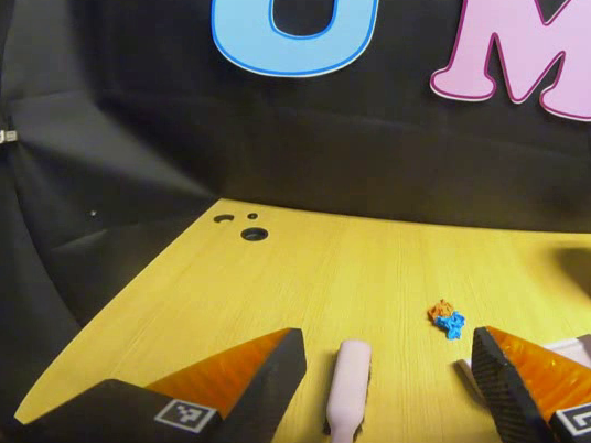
The front-to-back separation from the pink broom seen at <345, 420> back to point <117, 139> is 453 mm.
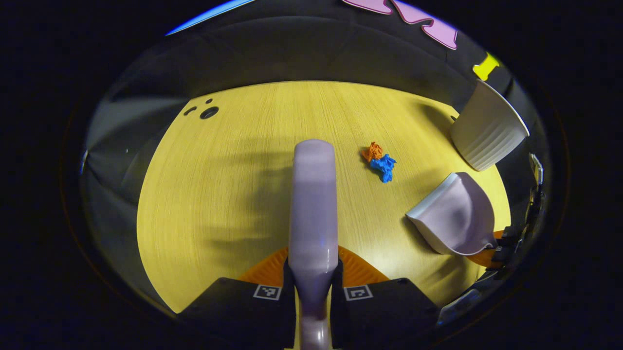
The front-to-back separation from point <308, 270> back to point <387, 196> is 130 mm.
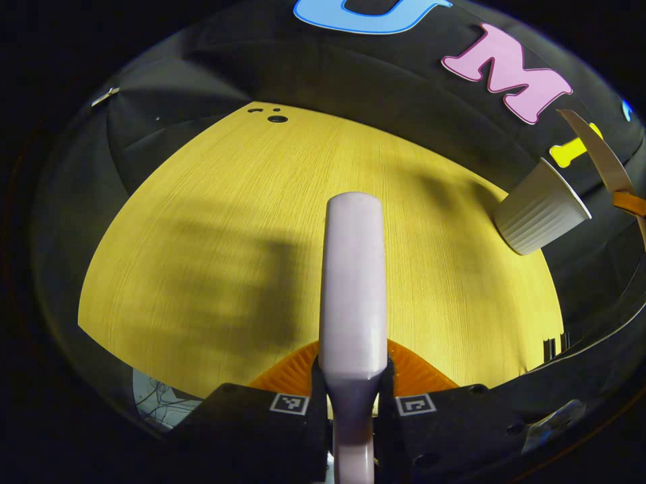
The front-to-back separation from the broom seen at <352, 281> back to the yellow desktop seen at <202, 222> is 126 mm.
